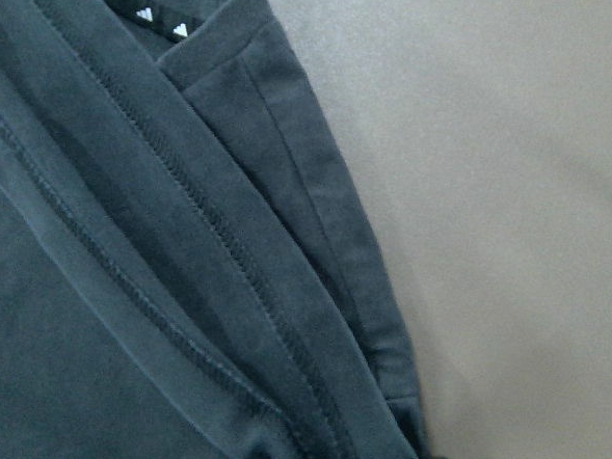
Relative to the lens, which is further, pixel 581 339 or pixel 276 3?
pixel 276 3

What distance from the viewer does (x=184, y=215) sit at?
16.7cm

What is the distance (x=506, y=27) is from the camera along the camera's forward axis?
157 millimetres

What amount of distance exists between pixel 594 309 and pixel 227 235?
0.116m

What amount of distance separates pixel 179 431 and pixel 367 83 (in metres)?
0.134

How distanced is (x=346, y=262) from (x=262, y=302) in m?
0.031

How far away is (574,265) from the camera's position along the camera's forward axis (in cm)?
14.5

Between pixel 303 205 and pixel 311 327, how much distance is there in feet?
0.132

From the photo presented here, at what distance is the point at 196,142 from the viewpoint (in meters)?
0.169

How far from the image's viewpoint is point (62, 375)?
0.568ft

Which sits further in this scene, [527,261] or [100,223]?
[100,223]

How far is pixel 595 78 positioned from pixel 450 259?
7.3 centimetres

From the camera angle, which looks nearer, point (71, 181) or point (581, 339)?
point (581, 339)

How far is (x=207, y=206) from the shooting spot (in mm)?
165

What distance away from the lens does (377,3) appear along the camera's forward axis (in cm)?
16.8

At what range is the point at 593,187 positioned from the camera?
0.146 m

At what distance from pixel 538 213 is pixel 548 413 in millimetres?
60

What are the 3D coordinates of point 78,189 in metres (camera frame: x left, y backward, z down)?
(0.083, -0.175, -0.015)

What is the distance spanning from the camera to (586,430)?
0.457 feet

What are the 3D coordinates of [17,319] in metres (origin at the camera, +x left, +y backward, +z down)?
(0.108, -0.179, 0.034)

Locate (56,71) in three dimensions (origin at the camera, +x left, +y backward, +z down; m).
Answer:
(0.095, -0.182, -0.060)
